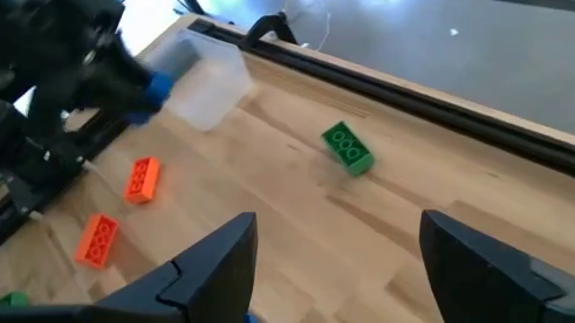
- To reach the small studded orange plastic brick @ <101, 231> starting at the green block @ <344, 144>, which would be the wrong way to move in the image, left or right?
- right
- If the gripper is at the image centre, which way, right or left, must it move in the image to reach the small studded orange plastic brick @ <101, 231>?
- left
